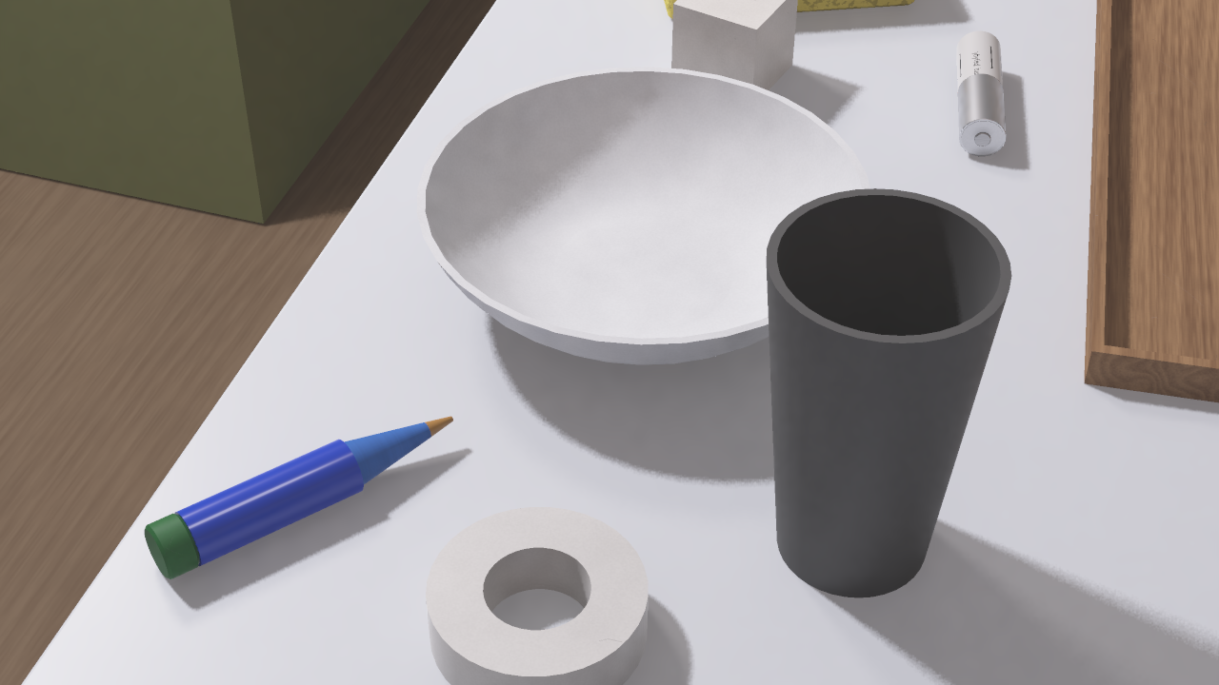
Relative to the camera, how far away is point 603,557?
22.08 inches

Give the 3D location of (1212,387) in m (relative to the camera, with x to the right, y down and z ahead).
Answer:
(0.205, 0.015, 0.636)

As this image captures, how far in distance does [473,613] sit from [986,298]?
0.17 meters

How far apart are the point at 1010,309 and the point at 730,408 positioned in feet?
0.38

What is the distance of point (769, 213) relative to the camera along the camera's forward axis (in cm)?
70.0

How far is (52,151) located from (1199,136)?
1.49 meters

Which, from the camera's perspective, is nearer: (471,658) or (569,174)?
(471,658)

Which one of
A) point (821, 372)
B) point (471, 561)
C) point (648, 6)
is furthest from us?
point (648, 6)

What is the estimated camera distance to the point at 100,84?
1895 mm

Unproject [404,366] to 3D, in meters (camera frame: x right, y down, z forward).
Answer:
(-0.072, 0.008, 0.652)

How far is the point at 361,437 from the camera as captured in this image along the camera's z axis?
62.6cm

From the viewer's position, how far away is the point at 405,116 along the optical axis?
2.10m

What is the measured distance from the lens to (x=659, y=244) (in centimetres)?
69.6

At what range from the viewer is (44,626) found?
5.094 feet

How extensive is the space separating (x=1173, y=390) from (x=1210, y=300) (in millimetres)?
53

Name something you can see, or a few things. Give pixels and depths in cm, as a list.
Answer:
- marker (277, 498): 58.2 cm
- battery (980, 94): 74.6 cm

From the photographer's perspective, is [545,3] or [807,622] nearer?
[807,622]

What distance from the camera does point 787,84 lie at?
784 millimetres
